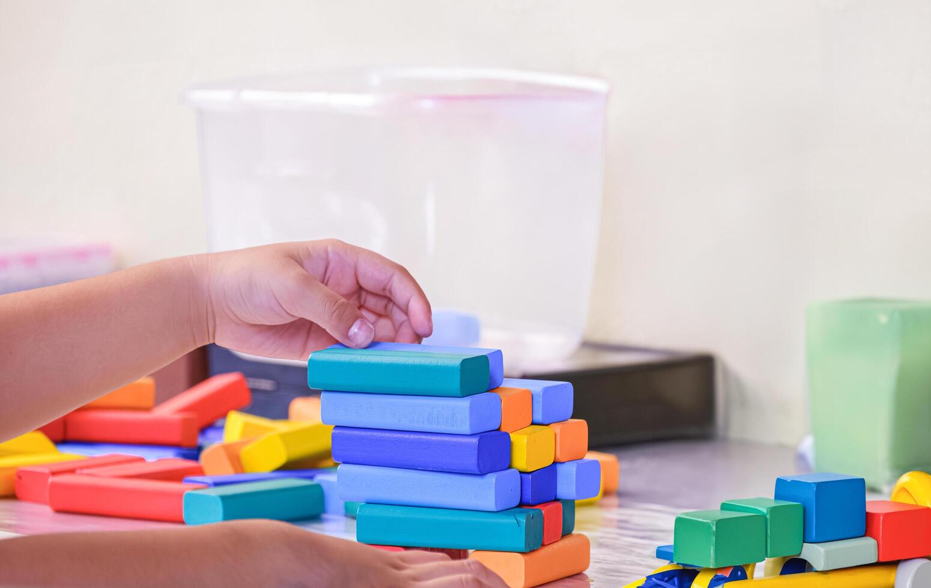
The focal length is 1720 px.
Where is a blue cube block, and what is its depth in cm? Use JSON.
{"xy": [827, 504], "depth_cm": 70.4}
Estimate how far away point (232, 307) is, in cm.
80.8
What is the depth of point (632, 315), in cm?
119.2
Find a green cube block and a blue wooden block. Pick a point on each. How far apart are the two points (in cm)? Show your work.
Green cube block: at (719, 539), depth ≈ 68.5 cm
Blue wooden block: at (450, 527), depth ≈ 71.7 cm
Difference across the image ≈ 10.7 cm
Depth difference = 71.7 − 68.5 = 3.2 cm
Distance = √(difference across the image² + depth difference²) = √(10.7² + 3.2²) = 11.2 cm
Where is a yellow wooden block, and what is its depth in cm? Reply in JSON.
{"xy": [287, 447], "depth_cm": 93.8}
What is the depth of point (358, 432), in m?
0.733
